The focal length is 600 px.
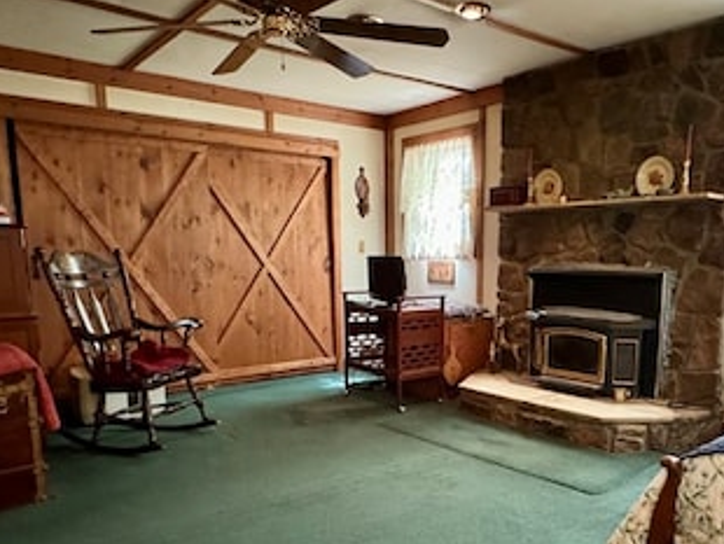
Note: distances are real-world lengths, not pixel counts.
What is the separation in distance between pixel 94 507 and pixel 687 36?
4.34 m

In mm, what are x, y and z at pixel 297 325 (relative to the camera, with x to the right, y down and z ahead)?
(-606, 575, 6135)

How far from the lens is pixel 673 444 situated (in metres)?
3.45

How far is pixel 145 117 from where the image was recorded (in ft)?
17.4

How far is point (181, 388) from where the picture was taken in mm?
5458

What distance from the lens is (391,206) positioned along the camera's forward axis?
260 inches

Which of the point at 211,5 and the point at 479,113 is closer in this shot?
the point at 211,5

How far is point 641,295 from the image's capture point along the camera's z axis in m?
3.97

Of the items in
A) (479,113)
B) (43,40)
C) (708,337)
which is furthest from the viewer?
(479,113)

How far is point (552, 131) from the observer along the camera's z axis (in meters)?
4.70

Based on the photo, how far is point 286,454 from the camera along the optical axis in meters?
3.62

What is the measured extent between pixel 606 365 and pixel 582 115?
1861 mm

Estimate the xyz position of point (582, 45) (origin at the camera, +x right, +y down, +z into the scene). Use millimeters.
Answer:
(1547, -1530, 4271)

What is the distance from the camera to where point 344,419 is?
172 inches

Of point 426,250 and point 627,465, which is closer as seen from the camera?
point 627,465

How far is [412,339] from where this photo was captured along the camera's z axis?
470 centimetres

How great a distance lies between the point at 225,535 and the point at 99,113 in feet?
12.1

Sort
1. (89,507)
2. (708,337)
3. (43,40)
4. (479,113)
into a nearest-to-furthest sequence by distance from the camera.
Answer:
1. (89,507)
2. (708,337)
3. (43,40)
4. (479,113)

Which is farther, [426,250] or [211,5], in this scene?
[426,250]

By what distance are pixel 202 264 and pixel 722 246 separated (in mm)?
4149

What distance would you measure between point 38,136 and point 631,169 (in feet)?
14.0

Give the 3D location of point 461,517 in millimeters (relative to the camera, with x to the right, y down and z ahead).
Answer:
(460, 1133, 2600)

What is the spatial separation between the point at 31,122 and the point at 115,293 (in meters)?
1.29
